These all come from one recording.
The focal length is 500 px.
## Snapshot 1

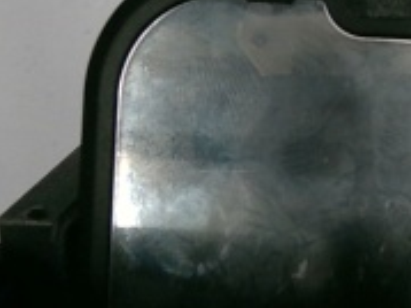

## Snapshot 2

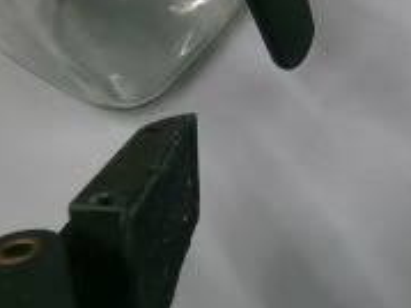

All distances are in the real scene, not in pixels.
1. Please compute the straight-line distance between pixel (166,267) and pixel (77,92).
Close to 4 in.
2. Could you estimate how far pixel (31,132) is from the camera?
About 6 in from the camera.
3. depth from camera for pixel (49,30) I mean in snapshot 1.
7 in from the camera.
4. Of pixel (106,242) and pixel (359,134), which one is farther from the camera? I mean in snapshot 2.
It's pixel (359,134).
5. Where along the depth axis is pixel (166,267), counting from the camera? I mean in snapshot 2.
I'd say 3 in.
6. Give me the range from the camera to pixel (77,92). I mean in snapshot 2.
It's roughly 6 in from the lens.
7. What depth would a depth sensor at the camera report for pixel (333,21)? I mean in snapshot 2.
The camera is 6 in from pixel (333,21).
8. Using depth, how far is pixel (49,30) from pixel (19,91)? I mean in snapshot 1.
Roughly 1 in.
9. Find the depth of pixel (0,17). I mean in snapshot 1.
Around 7 in.
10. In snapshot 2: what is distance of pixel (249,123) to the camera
It's about 5 in away.
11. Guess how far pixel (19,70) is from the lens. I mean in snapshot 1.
7 in from the camera.
